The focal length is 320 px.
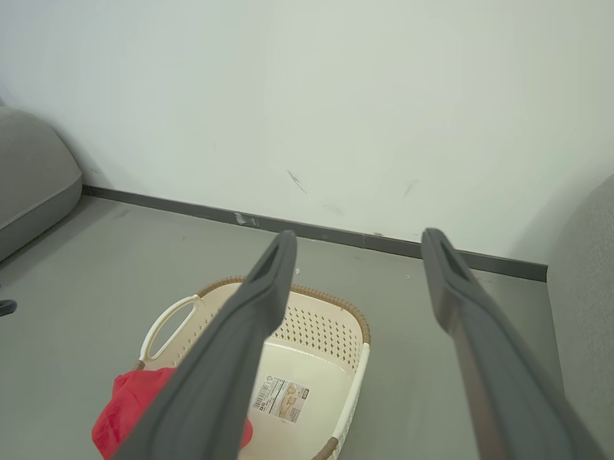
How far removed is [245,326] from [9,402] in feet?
2.590

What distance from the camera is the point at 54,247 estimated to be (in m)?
0.941

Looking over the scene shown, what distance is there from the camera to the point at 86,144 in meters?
0.956

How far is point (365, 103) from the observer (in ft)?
1.679

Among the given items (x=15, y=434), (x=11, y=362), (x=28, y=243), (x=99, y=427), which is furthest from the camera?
(x=28, y=243)

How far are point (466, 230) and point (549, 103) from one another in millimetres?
262

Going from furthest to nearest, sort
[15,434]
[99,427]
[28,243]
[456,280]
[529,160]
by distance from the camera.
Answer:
[28,243], [15,434], [529,160], [99,427], [456,280]

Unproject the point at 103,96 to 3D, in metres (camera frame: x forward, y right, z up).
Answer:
(0.782, -0.475, 0.316)

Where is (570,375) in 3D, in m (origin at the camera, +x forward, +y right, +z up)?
(0.330, 0.309, -0.172)

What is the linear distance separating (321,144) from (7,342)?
2.553 feet

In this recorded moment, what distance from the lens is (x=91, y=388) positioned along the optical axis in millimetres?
591

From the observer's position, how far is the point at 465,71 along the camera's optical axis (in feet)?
1.358

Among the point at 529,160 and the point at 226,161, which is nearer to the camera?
the point at 529,160

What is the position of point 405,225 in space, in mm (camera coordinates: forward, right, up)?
(642, 208, 8)

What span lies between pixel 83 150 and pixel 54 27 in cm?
36.1

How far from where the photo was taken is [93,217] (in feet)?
3.378

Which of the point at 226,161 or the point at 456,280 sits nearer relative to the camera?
the point at 456,280

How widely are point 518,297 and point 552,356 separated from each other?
0.126 metres

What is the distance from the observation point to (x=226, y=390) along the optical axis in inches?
2.51

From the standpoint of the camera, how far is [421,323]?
57.1cm

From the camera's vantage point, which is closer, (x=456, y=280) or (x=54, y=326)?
(x=456, y=280)

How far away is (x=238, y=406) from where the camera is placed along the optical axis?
0.069 metres

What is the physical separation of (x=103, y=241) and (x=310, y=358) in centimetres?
70.9
